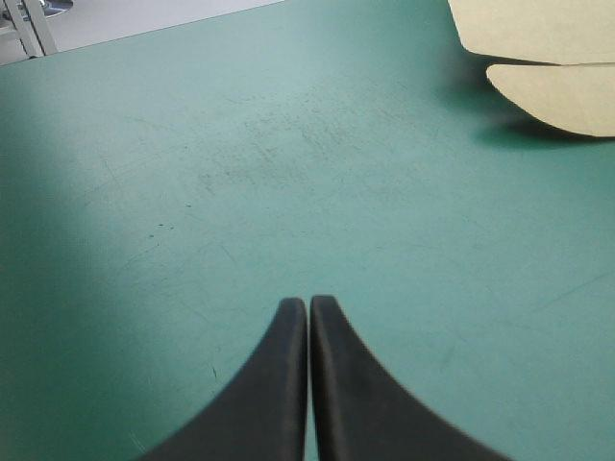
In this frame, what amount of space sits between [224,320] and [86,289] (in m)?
0.105

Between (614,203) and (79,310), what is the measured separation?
0.414 m

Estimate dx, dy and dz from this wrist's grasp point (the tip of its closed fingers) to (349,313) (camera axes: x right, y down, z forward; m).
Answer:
(0.029, 0.040, 0.196)

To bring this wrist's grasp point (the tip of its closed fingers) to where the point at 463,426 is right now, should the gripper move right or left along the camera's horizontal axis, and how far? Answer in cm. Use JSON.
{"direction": "right", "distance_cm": 8.5}

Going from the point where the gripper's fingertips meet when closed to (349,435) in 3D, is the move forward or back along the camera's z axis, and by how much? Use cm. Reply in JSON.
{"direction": "back", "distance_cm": 5.7}

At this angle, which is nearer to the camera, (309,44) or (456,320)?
(456,320)

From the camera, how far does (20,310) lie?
1.074 feet

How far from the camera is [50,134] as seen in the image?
48.8 cm

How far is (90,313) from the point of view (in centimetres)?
32.4

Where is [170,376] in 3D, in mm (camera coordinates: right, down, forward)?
(-80, 102, 288)

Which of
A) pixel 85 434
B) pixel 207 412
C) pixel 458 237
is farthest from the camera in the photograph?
pixel 458 237

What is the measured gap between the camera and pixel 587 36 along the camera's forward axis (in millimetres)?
502

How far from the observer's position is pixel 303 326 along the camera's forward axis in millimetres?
99

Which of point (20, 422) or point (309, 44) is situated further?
point (309, 44)

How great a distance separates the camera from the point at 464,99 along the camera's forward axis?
51.5 cm

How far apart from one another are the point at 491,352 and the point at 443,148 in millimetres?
216

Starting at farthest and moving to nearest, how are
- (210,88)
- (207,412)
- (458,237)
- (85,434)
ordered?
(210,88), (458,237), (85,434), (207,412)

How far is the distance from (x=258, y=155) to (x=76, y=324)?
0.214 meters

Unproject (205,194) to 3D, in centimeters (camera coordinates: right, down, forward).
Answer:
(-8.5, -1.1, 41.2)

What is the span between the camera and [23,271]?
1.158ft

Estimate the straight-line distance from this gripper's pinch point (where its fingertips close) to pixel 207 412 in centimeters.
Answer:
5.2

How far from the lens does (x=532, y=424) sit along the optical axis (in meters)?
0.260

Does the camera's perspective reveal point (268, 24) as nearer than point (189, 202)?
No

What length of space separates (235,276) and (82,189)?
0.584 feet

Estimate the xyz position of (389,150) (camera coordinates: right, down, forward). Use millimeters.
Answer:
(81, -54, 451)

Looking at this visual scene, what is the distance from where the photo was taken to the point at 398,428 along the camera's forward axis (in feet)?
0.212

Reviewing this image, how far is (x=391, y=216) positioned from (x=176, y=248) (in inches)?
6.75
